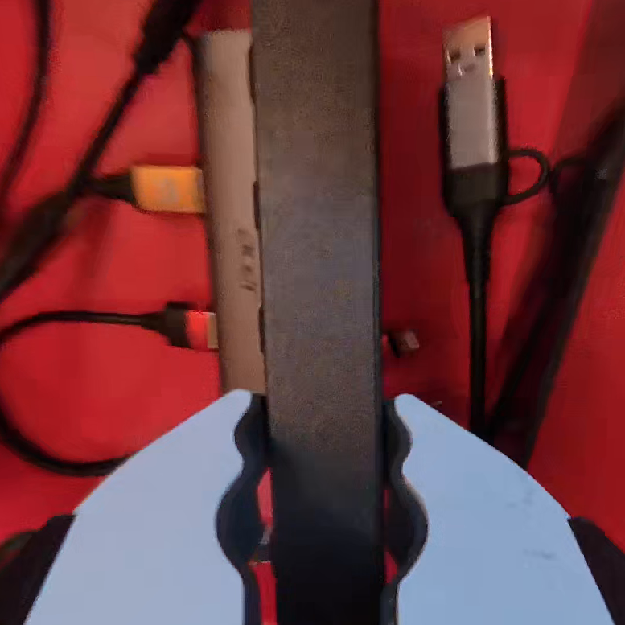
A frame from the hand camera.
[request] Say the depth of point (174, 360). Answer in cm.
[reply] 21.5 cm.
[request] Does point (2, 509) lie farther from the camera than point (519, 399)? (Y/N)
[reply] Y.
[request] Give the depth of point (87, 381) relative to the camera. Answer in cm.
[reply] 22.5 cm.
